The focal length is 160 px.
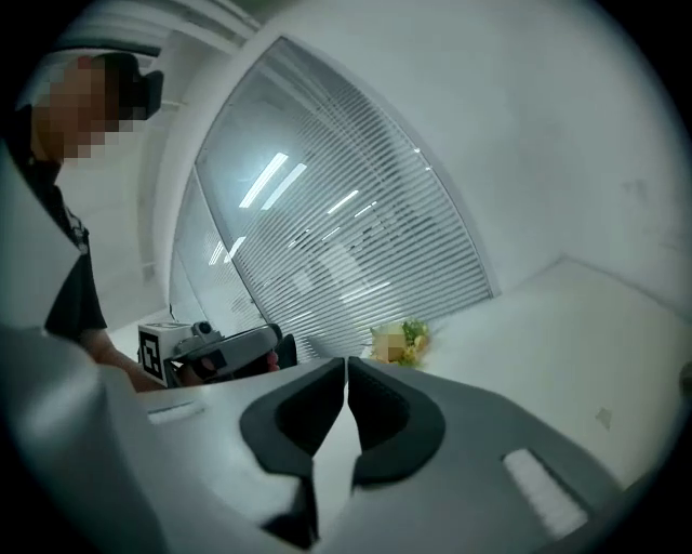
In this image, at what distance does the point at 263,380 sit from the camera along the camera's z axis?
0.064 m

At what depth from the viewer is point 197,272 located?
1.368 metres

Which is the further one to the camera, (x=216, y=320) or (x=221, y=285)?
(x=216, y=320)

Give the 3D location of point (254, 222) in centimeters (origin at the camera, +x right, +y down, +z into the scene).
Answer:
(-51.3, -29.8, 82.8)

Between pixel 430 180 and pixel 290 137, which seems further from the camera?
pixel 290 137

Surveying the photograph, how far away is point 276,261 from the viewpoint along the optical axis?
840mm

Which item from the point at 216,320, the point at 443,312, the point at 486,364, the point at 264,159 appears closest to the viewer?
the point at 486,364

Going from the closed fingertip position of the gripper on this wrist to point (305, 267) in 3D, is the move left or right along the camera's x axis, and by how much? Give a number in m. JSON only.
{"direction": "left", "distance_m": 0.188}

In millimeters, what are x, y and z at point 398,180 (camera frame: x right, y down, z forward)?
(190, -342, 523)

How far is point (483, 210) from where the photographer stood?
0.419 meters

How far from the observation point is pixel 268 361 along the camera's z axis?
0.598ft

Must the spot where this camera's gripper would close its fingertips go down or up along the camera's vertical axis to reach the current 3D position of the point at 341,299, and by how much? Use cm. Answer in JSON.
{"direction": "down", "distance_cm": 5.9}

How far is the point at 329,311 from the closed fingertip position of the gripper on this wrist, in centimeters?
70.4

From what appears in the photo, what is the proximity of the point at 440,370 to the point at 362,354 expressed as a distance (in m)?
0.364

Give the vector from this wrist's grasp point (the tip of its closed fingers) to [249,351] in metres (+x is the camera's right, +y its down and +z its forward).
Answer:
(-0.093, 0.026, 0.040)

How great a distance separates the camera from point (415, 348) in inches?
17.68

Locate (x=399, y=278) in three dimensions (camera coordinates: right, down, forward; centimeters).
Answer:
(21.2, 1.4, 62.2)

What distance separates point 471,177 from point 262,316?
128.8cm

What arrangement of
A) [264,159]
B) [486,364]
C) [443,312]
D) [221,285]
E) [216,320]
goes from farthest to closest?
[216,320] → [221,285] → [264,159] → [443,312] → [486,364]

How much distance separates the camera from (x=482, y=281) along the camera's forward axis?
49.8 centimetres

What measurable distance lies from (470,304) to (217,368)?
0.725m

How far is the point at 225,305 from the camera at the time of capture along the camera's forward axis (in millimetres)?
1241

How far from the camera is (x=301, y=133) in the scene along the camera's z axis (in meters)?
0.587

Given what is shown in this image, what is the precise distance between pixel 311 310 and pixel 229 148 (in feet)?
3.810

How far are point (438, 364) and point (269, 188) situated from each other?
99.6 cm

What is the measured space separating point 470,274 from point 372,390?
624mm

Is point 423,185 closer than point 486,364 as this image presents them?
No
